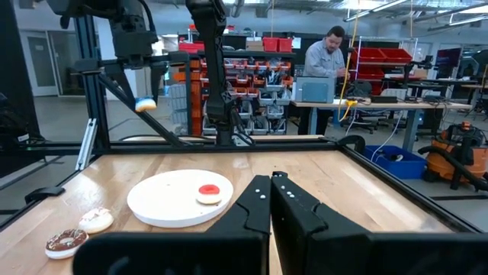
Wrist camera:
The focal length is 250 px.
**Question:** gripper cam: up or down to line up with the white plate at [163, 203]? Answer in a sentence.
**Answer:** Go down to aim at the white plate at [163, 203].

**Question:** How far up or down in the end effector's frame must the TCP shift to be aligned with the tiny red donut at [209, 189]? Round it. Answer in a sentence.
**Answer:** The TCP, moving up or down in the tool frame to center on the tiny red donut at [209, 189], needs to go 0.20 metres down.

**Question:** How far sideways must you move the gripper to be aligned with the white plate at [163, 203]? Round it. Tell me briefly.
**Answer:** 0.16 metres left or so.

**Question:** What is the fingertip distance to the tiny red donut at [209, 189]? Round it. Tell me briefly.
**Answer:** My estimate: 0.38 metres.

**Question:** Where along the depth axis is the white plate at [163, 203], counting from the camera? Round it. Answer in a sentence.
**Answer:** The depth is 0.45 metres.

